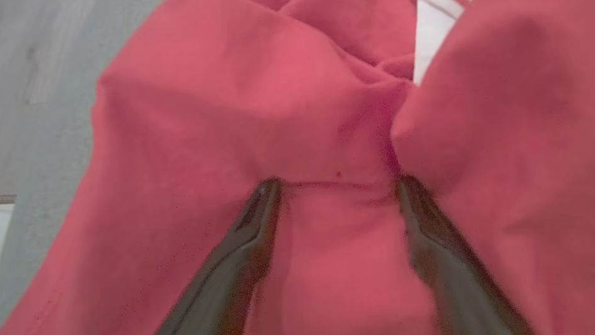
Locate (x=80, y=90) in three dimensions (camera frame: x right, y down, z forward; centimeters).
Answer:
(-13.7, -4.9, 20.8)

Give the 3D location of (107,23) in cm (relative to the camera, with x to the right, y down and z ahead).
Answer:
(-13.5, -10.3, 23.0)

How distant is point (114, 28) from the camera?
0.731ft

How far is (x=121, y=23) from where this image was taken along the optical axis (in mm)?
222

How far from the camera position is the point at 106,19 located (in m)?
0.233

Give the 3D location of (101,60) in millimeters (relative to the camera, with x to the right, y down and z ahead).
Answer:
(-127, -70, 213)

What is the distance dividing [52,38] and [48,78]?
13.2cm

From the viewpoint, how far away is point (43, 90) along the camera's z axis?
757mm

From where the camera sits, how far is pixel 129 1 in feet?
0.765

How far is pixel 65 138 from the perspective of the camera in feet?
0.644

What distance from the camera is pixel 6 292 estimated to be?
17.1cm

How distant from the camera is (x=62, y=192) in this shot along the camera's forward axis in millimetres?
179

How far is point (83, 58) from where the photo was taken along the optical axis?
22.1 cm
